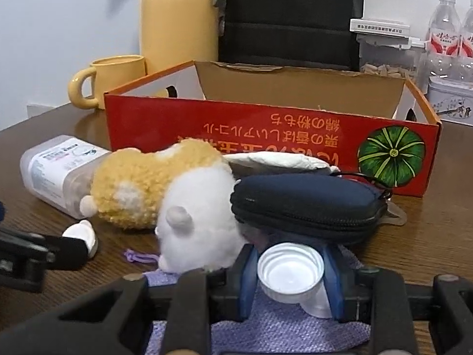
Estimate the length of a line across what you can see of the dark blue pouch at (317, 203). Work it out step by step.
Physical size ≈ 6.8 cm
Opposite edges: (234, 186), (382, 217)
Apparent size = √((382 - 234)² + (217 - 186)²) = 151 px
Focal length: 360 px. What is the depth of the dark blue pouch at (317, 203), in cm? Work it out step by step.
Depth = focal length × physical size / apparent size = 360 × 6.8 / 151 = 16.2 cm
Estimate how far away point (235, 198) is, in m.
0.167
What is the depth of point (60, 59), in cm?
98.9
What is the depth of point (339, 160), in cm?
31.2
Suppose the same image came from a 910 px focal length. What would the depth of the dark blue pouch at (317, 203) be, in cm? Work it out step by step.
Depth = focal length × physical size / apparent size = 910 × 6.8 / 151 = 41.0 cm
